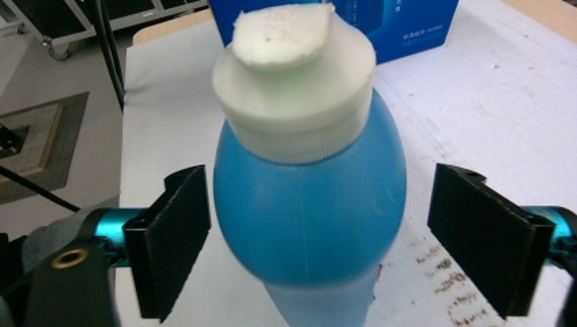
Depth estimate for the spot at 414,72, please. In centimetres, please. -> 32.4 centimetres, roughly.
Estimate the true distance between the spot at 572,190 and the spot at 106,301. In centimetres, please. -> 30.3 centimetres or so.
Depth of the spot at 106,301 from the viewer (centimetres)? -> 4.9 centimetres from the camera.
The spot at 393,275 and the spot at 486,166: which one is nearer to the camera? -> The spot at 393,275 is in front.
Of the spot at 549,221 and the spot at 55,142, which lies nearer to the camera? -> It looks like the spot at 549,221 is nearer.
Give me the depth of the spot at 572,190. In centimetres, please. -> Maybe 22.5 centimetres.
